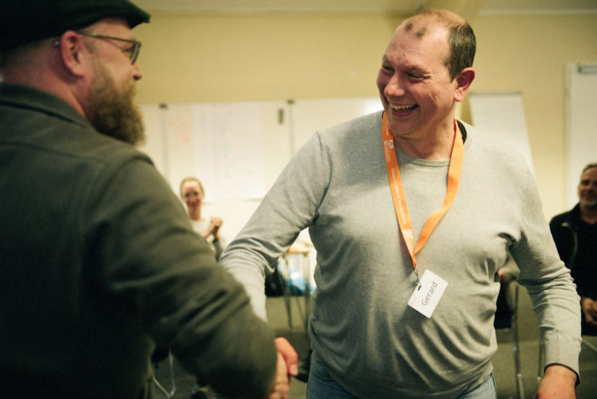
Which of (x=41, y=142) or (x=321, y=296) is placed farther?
(x=321, y=296)

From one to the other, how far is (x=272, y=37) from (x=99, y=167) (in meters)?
4.28

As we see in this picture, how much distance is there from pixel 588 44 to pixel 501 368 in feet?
13.4

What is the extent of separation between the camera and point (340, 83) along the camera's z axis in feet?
14.8

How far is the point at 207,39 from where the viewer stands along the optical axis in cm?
435

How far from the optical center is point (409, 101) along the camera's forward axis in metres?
0.98

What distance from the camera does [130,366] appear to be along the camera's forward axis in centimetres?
63

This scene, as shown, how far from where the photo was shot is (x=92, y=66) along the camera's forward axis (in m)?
0.66

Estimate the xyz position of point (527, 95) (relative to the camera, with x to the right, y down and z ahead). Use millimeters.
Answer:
(2727, -1239, 4633)

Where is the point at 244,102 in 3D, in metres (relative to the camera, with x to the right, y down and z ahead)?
(-0.60, -1.07, 4.32)

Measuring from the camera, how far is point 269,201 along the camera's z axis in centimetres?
96

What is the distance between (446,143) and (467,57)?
23 centimetres

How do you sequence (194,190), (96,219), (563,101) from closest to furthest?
(96,219) < (194,190) < (563,101)

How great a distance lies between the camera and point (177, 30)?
4316 millimetres

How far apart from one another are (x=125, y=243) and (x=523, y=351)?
12.4ft

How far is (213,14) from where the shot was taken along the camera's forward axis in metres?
4.33

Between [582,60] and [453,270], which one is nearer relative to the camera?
[453,270]

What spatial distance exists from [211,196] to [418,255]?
11.9 ft

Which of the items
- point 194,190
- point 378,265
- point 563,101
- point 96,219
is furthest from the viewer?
point 563,101

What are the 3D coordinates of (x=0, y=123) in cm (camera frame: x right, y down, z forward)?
(-42, -11, 55)

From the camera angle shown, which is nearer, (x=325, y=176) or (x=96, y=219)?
(x=96, y=219)

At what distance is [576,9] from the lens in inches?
183

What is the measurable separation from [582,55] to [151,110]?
5101 millimetres
